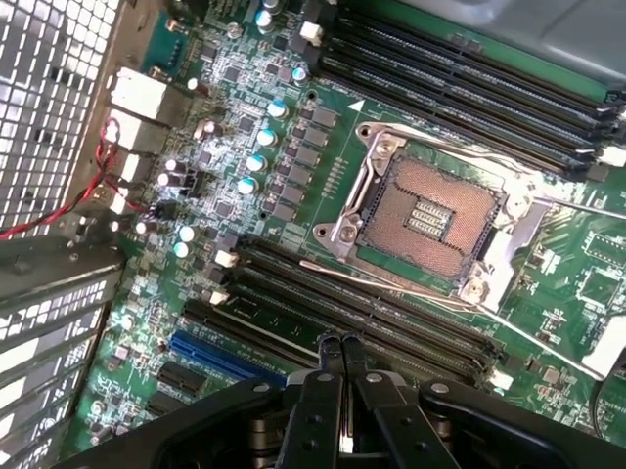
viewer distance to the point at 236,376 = 207 millimetres
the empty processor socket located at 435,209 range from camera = 194 millimetres
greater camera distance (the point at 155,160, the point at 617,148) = the point at 155,160
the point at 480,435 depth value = 91 millimetres
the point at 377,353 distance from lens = 202 millimetres
